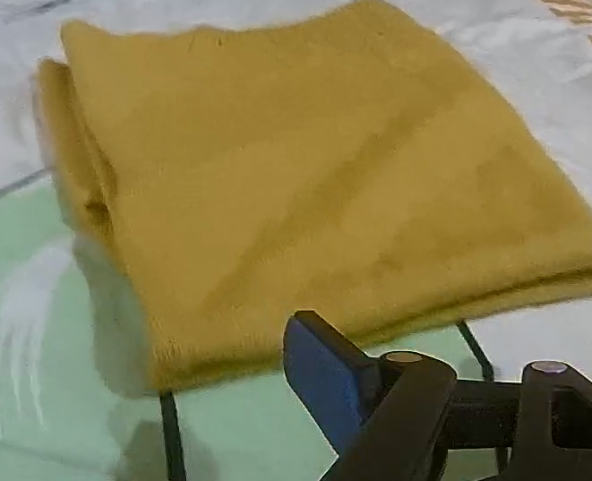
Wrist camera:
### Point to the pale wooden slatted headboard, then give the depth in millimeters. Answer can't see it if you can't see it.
can't see it

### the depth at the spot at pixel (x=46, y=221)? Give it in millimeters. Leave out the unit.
254

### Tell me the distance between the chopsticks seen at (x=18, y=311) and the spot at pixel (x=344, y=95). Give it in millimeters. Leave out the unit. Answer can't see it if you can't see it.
can't see it

